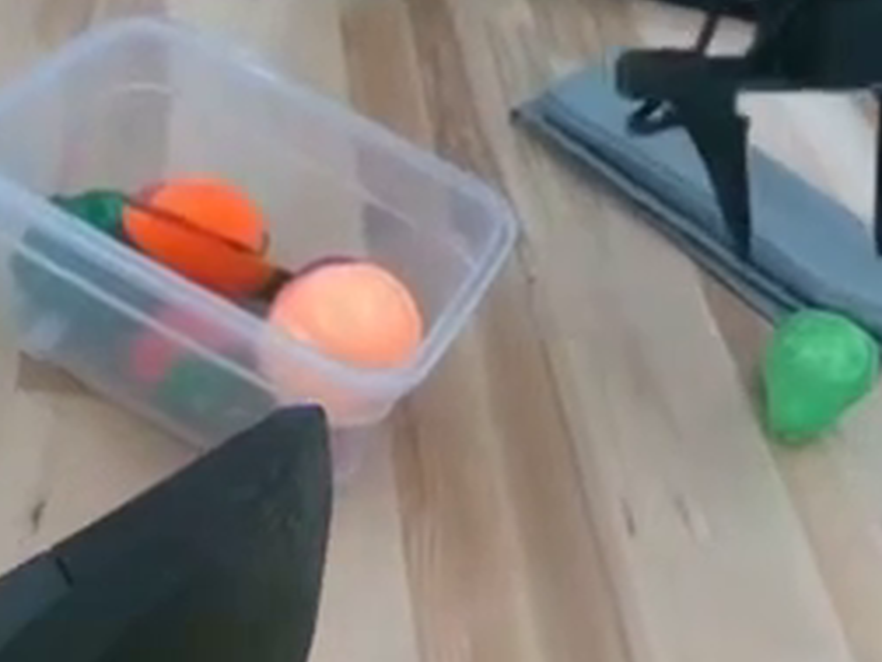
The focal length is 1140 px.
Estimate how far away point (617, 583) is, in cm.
42.2
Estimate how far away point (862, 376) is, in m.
0.505
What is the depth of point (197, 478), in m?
0.087
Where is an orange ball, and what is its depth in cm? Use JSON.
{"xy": [190, 222], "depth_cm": 37.9}
